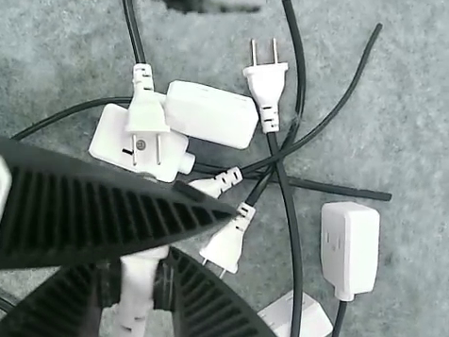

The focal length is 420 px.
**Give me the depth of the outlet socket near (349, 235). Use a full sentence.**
The image puts the outlet socket near (349, 235) at a depth of 235 mm.

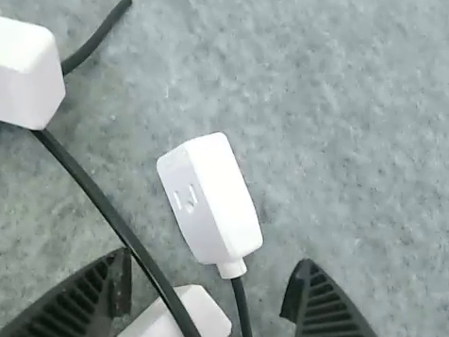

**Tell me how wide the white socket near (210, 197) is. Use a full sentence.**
The real-world width of the white socket near (210, 197) is close to 32 mm.

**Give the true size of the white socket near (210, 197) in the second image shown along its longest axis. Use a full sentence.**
From one end to the other, the white socket near (210, 197) in the second image shown is roughly 58 mm.

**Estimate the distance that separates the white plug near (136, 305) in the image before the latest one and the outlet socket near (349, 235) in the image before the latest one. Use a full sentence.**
The straight-line distance between the white plug near (136, 305) in the image before the latest one and the outlet socket near (349, 235) in the image before the latest one is 153 mm.

